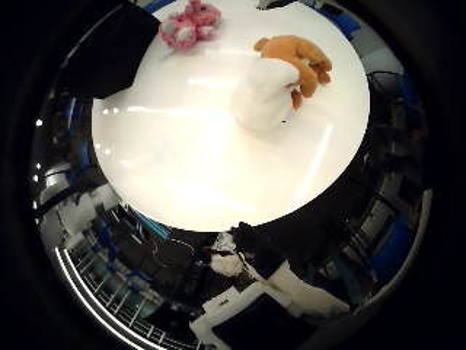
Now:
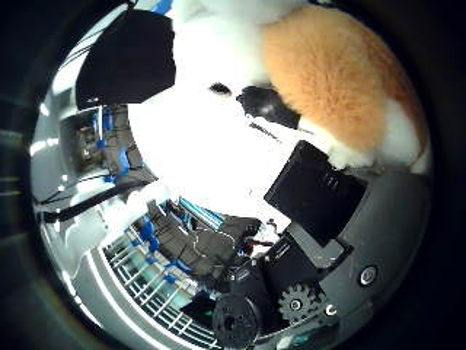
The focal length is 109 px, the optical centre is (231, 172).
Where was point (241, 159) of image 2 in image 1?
[177, 171]
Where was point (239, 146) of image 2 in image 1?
[176, 158]
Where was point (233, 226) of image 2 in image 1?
[191, 236]
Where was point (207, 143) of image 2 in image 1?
[149, 151]
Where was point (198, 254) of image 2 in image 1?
[159, 264]
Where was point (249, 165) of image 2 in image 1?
[185, 178]
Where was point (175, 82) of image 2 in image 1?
[133, 84]
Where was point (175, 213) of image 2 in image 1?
[129, 220]
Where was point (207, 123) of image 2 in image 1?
[150, 130]
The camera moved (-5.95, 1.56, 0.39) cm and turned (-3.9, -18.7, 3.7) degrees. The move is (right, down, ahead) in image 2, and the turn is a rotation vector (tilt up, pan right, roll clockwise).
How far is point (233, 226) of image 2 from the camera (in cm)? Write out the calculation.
In image 1: (191, 236)
Lens distortion: too large to triangulate
Estimated depth: about 135.7 cm
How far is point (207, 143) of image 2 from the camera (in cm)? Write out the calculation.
In image 1: (149, 151)
Lens distortion: too large to triangulate
Estimated depth: about 26.0 cm
